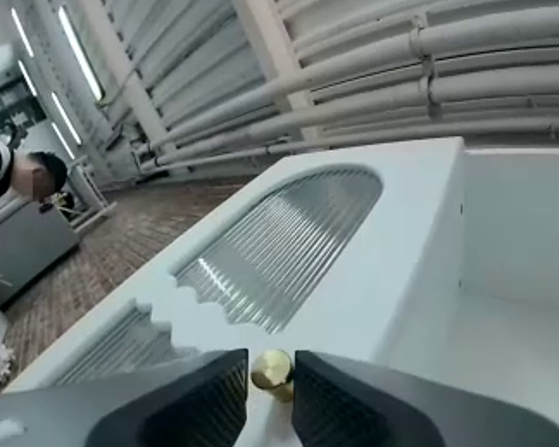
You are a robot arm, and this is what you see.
**Question:** Which lies at a shorter distance from the camera: the knob @ 275,371 or pixel 204,116?
**Answer:** knob @ 275,371

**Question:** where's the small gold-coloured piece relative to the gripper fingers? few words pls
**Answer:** between the two black fingertips

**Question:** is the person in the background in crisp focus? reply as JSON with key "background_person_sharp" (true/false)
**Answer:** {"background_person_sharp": false}

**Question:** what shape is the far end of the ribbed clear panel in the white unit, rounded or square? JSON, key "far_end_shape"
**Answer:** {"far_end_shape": "rounded"}

